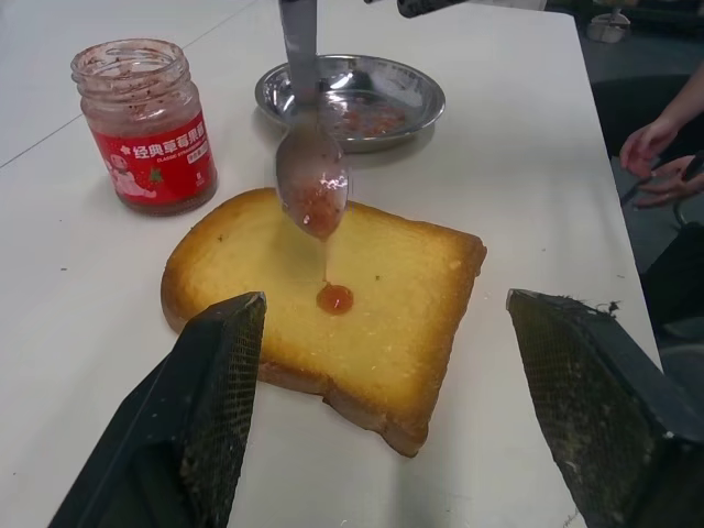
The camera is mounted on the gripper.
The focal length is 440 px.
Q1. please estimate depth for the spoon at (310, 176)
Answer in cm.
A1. Relative to the camera, the spoon at (310, 176) sits at a depth of 15.2 cm.

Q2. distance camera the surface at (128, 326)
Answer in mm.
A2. The range from the camera to the surface at (128, 326) is 196 mm.

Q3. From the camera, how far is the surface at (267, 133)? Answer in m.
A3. The z-distance from the camera to the surface at (267, 133) is 0.316 m.

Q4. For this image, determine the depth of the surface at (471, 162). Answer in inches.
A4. The surface at (471, 162) is at a depth of 11.7 in.

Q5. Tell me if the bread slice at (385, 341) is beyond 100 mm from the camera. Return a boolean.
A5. true

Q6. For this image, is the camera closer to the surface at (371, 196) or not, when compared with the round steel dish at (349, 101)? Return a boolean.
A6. true

